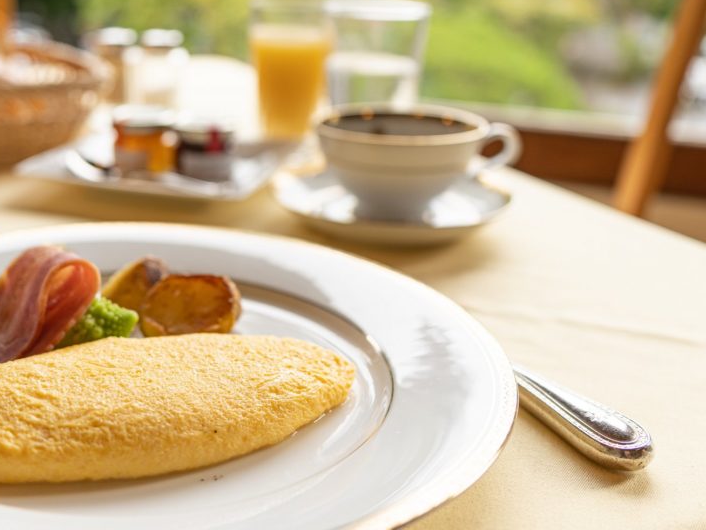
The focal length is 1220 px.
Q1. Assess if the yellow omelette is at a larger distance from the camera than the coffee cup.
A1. No.

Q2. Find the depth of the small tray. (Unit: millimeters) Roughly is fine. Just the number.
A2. 726

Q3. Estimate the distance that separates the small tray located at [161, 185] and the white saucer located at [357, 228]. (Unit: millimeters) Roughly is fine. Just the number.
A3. 126

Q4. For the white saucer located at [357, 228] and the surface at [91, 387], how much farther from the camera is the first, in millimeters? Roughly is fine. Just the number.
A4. 182

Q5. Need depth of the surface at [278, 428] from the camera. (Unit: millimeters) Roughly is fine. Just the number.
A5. 481

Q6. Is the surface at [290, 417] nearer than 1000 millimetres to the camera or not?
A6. Yes.

